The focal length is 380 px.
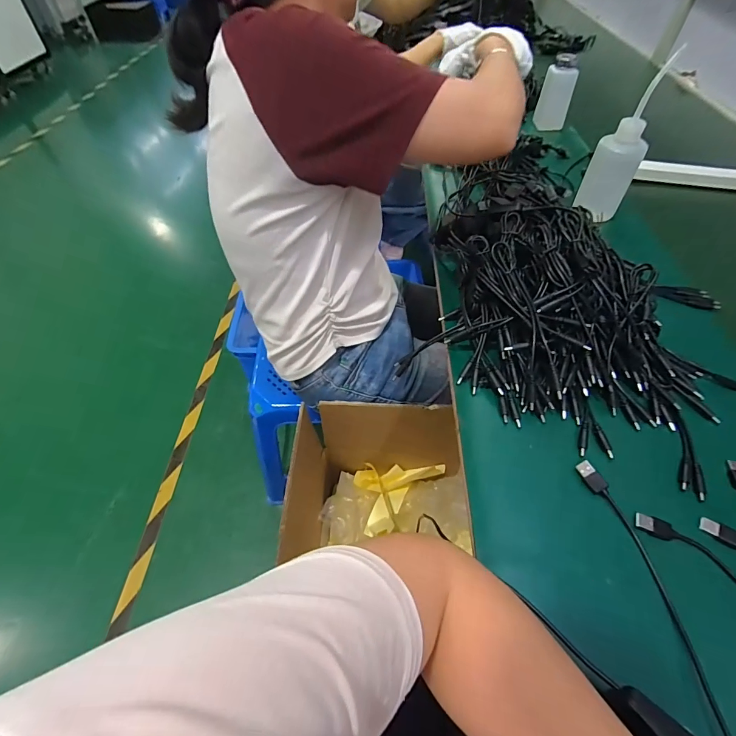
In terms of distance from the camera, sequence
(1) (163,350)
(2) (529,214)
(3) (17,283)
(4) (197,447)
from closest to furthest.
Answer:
(2) (529,214) → (4) (197,447) → (3) (17,283) → (1) (163,350)

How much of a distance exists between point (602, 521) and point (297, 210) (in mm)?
473

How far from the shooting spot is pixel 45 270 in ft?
5.817

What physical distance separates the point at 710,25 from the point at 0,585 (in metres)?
3.180

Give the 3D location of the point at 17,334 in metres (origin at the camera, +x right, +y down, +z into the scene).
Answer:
(-1.542, -0.148, 1.668)

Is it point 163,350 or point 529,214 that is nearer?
point 529,214

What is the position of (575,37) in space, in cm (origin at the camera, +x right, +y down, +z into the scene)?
(69.0, -109.7, 125.8)

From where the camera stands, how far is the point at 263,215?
489 mm

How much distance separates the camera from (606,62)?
1.263 m

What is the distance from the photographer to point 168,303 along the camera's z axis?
2294 mm

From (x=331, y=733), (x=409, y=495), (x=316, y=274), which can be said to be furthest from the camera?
(x=409, y=495)

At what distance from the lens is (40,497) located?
5.752 ft

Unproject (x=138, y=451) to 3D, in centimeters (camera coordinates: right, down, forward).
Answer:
(-137.9, 50.1, 227.5)

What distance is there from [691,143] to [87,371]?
2579 millimetres

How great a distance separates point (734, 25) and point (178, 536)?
199.1 cm

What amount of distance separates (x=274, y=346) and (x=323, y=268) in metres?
0.161

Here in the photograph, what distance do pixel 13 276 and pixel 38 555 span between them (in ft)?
4.141

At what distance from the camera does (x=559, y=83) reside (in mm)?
777

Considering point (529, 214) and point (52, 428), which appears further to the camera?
point (52, 428)

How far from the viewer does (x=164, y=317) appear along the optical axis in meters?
2.282

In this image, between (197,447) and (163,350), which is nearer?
(197,447)

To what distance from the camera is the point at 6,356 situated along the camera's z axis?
64.59 inches

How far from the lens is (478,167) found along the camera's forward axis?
0.681 metres
